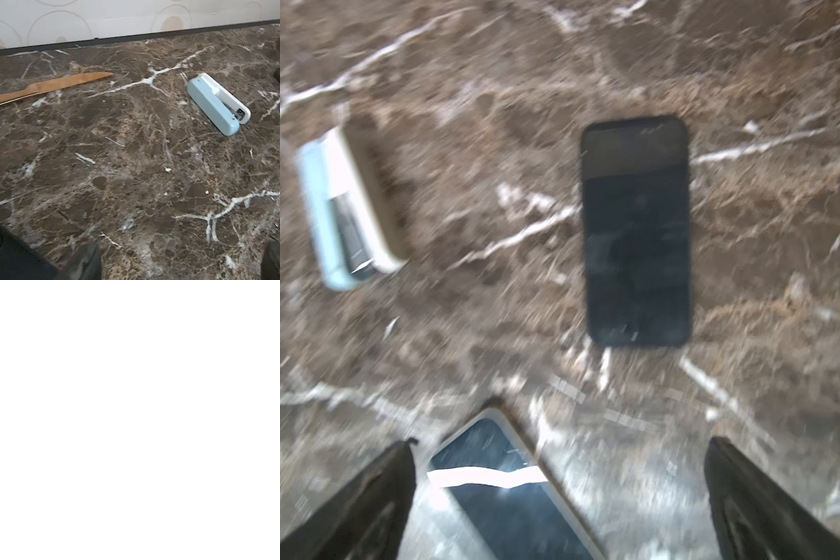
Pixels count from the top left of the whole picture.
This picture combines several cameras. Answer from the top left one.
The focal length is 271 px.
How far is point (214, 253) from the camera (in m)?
0.302
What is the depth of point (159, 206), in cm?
31.8
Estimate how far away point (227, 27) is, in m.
0.612
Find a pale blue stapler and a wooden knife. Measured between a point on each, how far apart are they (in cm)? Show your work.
Pale blue stapler: pixel (217, 104), depth ~ 40.9 cm
Wooden knife: pixel (23, 93), depth ~ 35.4 cm
Difference in the image plane ~ 26.2 cm
Depth difference = 40.9 - 35.4 = 5.5 cm
Straight-line distance = sqrt(difference in the image plane**2 + depth difference**2) = sqrt(26.2**2 + 5.5**2) = 26.8 cm
